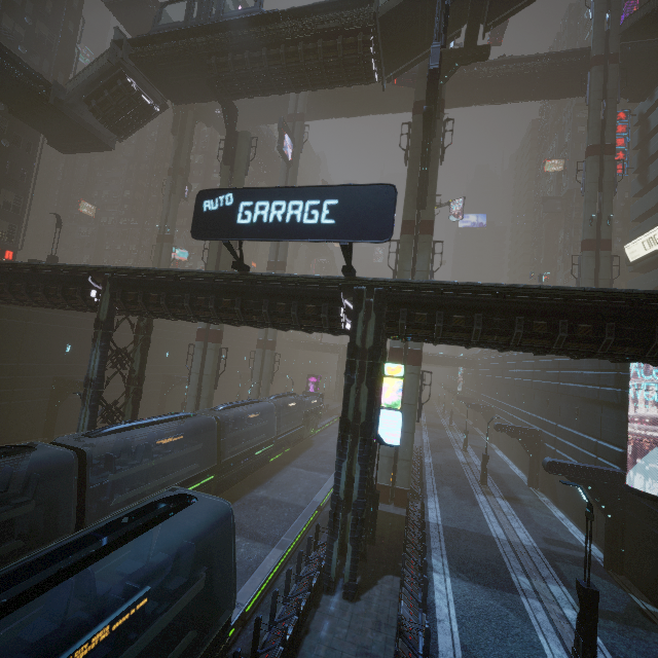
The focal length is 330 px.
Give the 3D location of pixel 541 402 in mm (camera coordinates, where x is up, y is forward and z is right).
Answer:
(-6584, 29469, 19017)

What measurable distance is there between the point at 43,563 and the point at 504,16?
34.5 metres

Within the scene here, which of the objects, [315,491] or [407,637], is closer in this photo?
[407,637]

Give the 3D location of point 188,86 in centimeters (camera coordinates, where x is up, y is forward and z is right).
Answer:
(1939, 2634, -1124)

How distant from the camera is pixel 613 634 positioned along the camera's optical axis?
1225 cm

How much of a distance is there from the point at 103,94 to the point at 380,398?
104 ft

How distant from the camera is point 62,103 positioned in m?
25.9

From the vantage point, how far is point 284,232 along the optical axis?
11750mm

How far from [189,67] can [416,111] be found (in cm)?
1714

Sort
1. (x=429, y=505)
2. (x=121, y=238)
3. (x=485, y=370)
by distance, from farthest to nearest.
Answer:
(x=121, y=238)
(x=485, y=370)
(x=429, y=505)

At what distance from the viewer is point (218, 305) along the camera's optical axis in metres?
14.9

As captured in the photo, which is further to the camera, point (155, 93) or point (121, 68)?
point (155, 93)

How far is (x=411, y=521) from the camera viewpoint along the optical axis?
18141 mm

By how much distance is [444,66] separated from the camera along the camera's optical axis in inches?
904

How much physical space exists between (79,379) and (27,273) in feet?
38.6

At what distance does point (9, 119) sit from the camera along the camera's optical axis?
30.6 metres

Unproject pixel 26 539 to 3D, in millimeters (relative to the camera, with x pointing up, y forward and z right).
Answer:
(-6630, 10375, -9548)

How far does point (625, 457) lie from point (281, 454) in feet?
84.2

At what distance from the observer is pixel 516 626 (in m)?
12.1

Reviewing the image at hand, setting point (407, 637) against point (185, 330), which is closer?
point (407, 637)

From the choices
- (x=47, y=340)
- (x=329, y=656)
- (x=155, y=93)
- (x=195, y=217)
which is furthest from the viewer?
(x=155, y=93)

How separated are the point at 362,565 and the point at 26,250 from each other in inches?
3822

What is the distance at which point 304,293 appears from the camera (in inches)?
537
